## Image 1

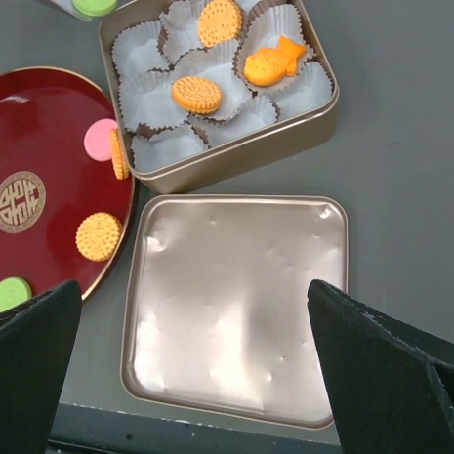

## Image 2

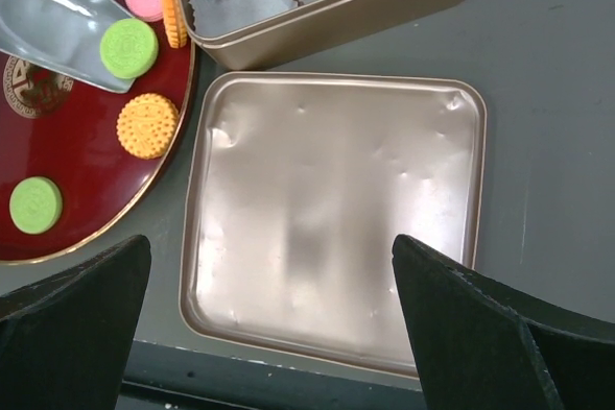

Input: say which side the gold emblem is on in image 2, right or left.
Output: left
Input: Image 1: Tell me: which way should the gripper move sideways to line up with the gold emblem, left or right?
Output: left
